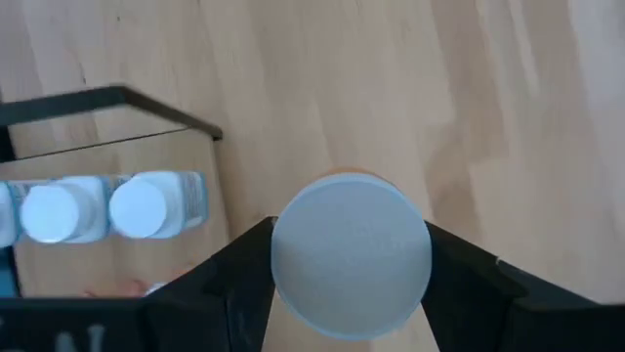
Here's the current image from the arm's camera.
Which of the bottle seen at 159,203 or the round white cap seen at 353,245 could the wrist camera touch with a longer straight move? the bottle
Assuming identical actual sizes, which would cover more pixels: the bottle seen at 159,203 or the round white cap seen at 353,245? the round white cap
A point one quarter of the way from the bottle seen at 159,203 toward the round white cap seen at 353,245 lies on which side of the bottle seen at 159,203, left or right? right
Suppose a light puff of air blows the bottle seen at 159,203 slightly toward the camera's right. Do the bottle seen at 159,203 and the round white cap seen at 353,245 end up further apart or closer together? closer together
